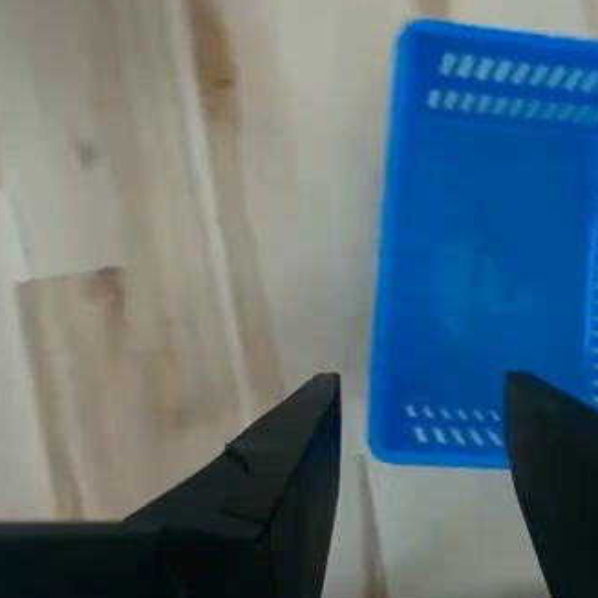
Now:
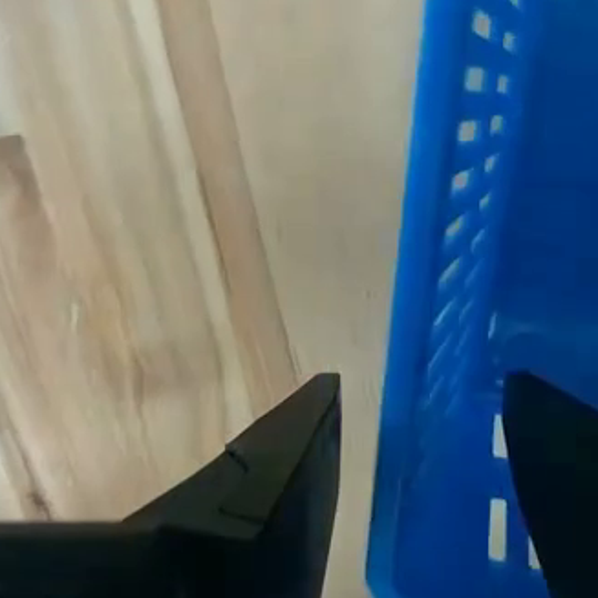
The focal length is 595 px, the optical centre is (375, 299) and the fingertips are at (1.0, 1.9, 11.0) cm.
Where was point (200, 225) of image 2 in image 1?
[230, 317]
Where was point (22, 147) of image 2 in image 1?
[119, 274]
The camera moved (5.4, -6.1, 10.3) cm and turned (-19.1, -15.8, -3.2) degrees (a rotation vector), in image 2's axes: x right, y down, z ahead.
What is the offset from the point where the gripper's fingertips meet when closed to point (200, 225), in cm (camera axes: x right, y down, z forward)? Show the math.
Same point in image 1: (230, 317)
Lens distortion: small
With the camera's turn undone = (230, 317) rotated by (19.1, 15.8, 3.2) degrees = (400, 110)
Parallax in x = 400 - 200 = 200 px
Pixels from centre = 400 - 375 = 25 px
Depth = (focal length · move right - pixels from centre · move ahead) / parallax = (595 · 5.4 - 25 · 10.3) / 200 = (3213 - 257.5) / 200 = 2955.5 / 200 = 14.8 cm
Right of the camera = (x - centre x) · depth / focal length = (200 - 375) · 14.8 / 595 = -4.4 cm
Down from the camera = (y - centre y) · depth / focal length = (225 - 299) · 14.8 / 595 = -1.8 cm
From the fingertips = (right, down, depth) - fingertips = (-4.4, -1.8, 14.8) - (1.0, 1.9, 11.0) = (-5.4, -3.7, 3.8) cm
Is that point where the fingertips would close? no
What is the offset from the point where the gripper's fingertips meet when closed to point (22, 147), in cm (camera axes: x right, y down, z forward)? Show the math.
Same point in image 1: (119, 274)
Lens distortion: small
With the camera's turn undone = (119, 274) rotated by (19.1, 15.8, 3.2) degrees = (294, 64)
Parallax in x = 294 - 22 = 272 px
Pixels from centre = 294 - 375 = -81 px
Depth = (focal length · move right - pixels from centre · move ahead) / parallax = (595 · 5.4 - (-81) · 10.3) / 272 = (3213 - (-834.3)) / 272 = 4047.3 / 272 = 14.9 cm
Right of the camera = (x - centre x) · depth / focal length = (22 - 375) · 14.9 / 595 = -8.8 cm
Down from the camera = (y - centre y) · depth / focal length = (147 - 299) · 14.9 / 595 = -3.8 cm
From the fingertips = (right, down, depth) - fingertips = (-8.8, -3.8, 14.9) - (1.0, 1.9, 11.0) = (-9.8, -5.7, 3.9) cm
Is that point where the fingertips would close? no
